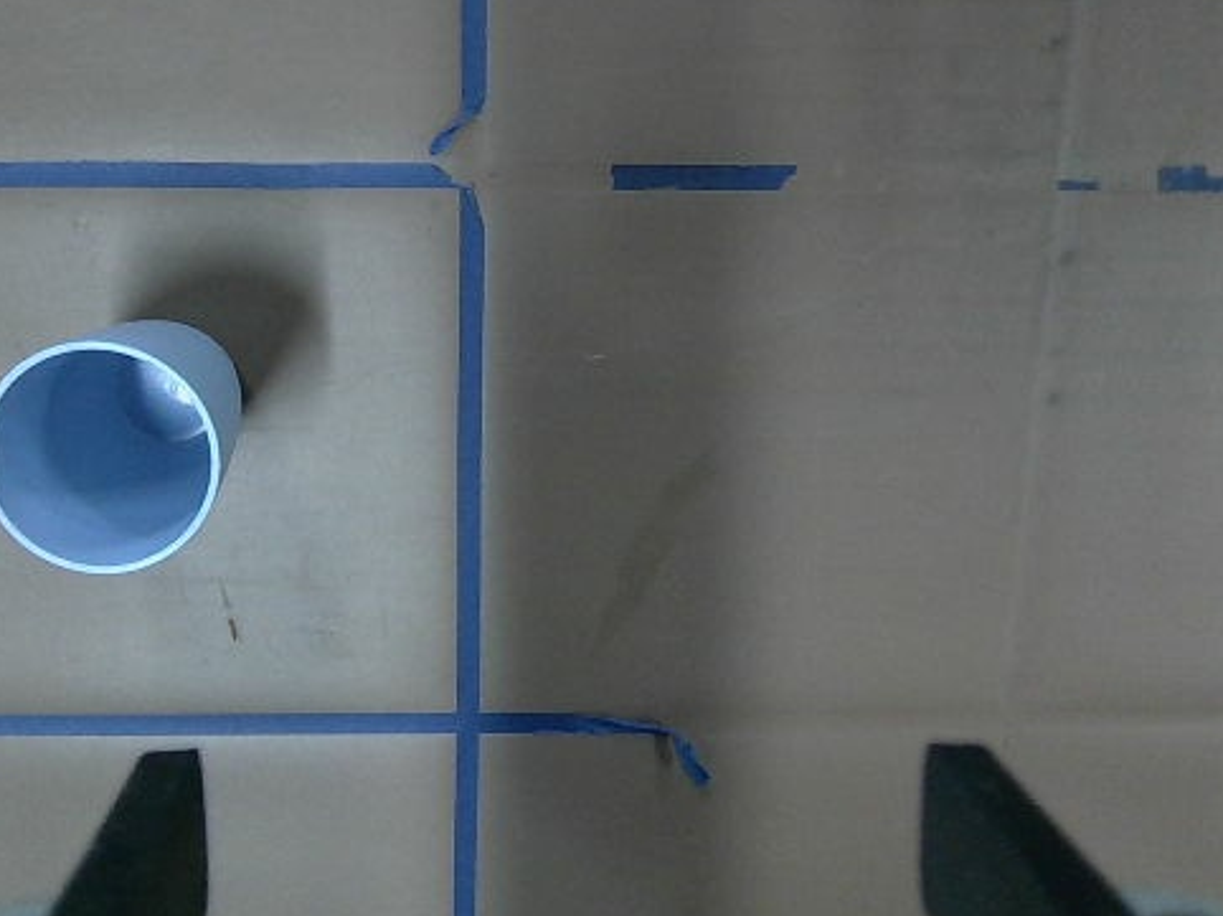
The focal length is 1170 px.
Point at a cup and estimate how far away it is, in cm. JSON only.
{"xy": [107, 435], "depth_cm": 46.5}
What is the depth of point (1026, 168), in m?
0.471
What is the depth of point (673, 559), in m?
0.500
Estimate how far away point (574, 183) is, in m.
0.469
